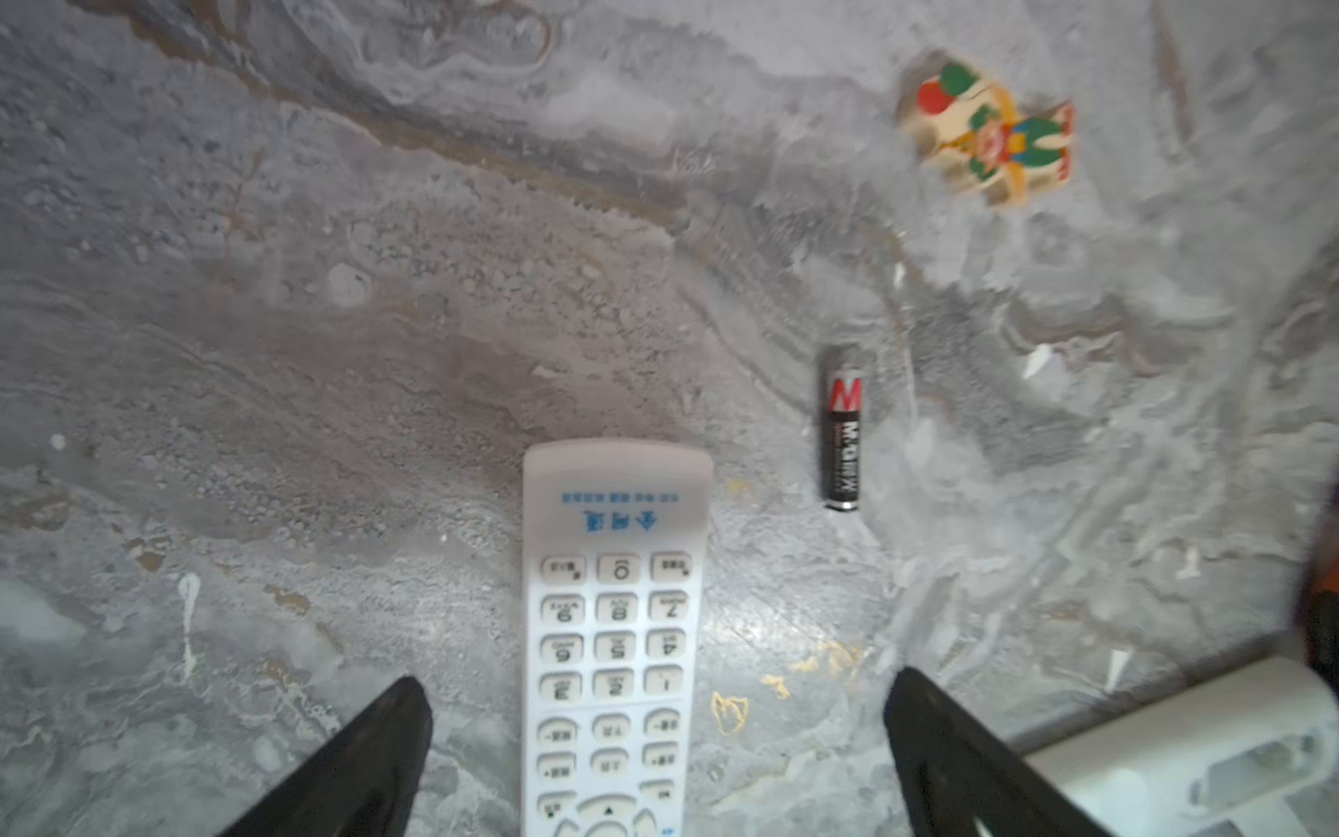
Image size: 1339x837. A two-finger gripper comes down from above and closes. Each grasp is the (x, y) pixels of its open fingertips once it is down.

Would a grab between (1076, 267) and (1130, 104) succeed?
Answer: No

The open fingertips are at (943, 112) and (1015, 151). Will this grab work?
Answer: No

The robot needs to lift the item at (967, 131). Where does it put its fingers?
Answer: [[956, 236], [997, 54]]

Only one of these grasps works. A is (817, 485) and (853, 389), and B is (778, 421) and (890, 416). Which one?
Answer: B

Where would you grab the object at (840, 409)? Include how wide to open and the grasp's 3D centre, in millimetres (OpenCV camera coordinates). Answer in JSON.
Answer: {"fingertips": [[790, 442], [878, 435]], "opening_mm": 31, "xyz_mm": [58, 2, 150]}

